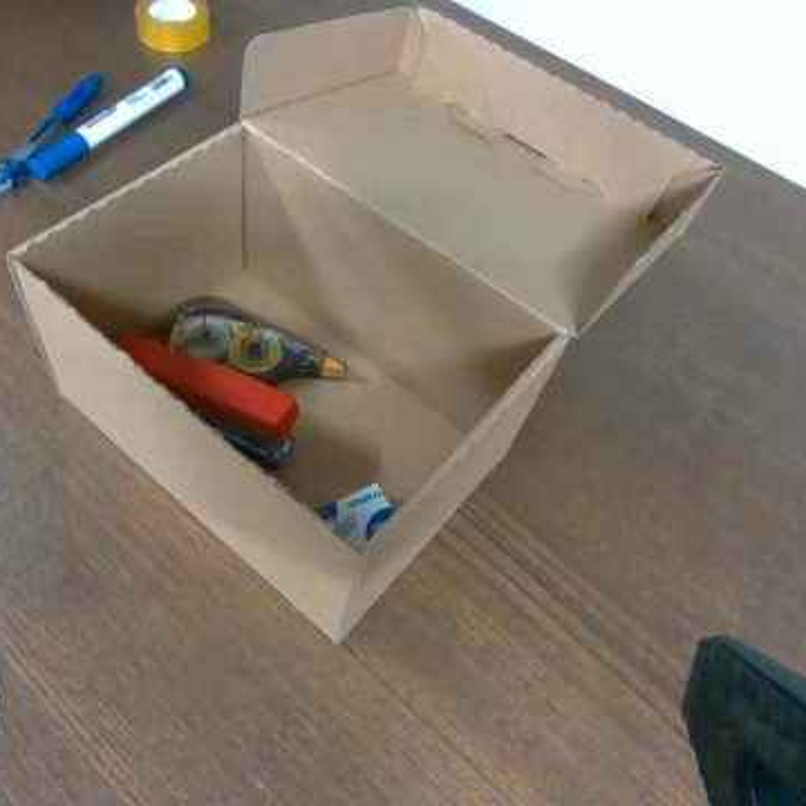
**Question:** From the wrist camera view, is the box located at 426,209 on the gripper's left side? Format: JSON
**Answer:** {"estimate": false}

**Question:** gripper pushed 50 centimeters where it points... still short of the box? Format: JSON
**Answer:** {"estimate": false}

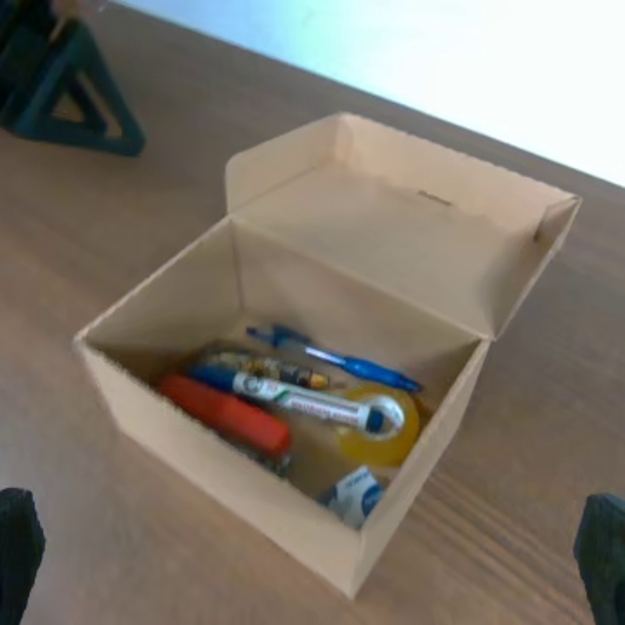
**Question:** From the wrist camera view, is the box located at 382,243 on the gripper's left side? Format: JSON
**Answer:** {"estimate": false}

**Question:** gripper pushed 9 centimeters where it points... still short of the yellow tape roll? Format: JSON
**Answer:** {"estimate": true}

